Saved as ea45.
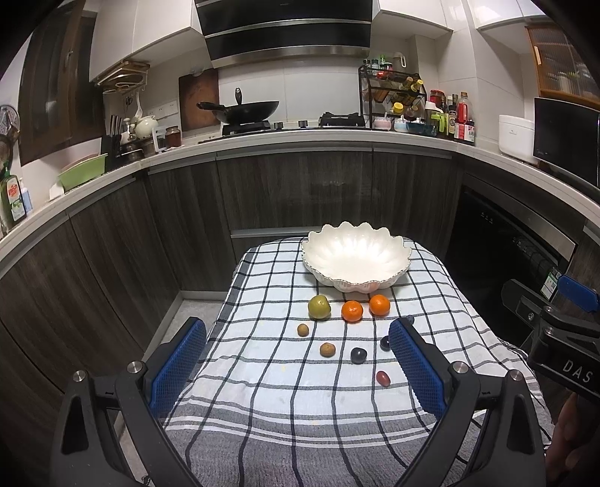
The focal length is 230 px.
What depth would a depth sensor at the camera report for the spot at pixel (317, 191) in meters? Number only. 0.85
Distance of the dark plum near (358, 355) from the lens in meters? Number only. 0.36
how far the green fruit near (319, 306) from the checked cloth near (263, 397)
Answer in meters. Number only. 0.21
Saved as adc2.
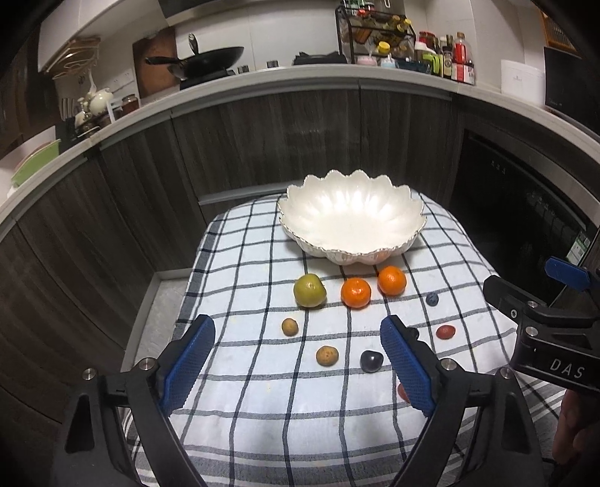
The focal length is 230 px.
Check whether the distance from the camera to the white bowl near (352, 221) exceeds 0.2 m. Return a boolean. true
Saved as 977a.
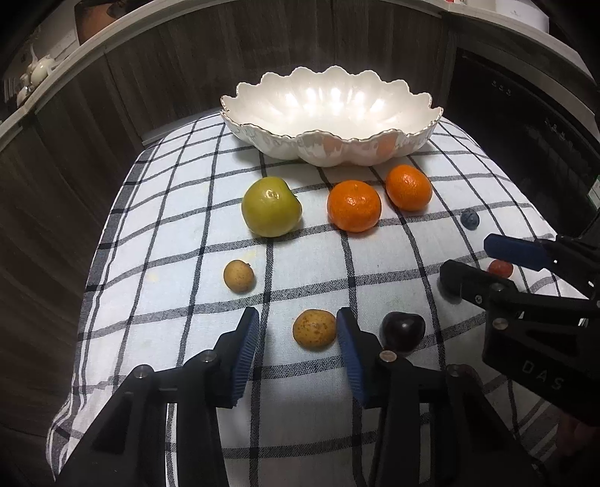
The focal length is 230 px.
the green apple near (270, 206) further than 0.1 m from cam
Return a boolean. true
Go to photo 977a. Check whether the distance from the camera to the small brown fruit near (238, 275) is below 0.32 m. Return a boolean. true
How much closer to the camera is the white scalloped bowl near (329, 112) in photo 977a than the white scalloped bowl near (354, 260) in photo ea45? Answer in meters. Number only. 0.31
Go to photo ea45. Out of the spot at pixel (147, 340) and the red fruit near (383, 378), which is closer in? red fruit near (383, 378)
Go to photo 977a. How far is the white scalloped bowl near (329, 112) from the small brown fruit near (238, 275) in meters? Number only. 0.31
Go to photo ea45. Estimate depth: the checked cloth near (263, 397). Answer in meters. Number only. 0.32
